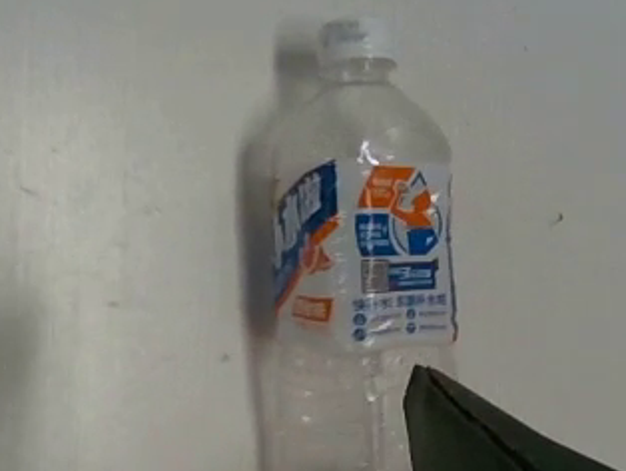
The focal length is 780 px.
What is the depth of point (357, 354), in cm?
28.9
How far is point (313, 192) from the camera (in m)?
0.291
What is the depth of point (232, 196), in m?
0.332
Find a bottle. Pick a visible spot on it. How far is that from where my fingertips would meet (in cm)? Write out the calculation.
Where the fingertips would meet: at (194, 384), depth ≈ 14.9 cm
Bottle: at (361, 264), depth ≈ 28.7 cm
Forward = object depth - fingertip depth = 28.7 - 14.9 = 13.8 cm
Right of the fingertips ≈ 5.5 cm
Down from the fingertips ≈ -2.9 cm
Distance = sqrt(forward^2 + right^2 + down^2) = sqrt(13.8^2 + 5.5^2 + (-2.9)^2) = 15.1 cm
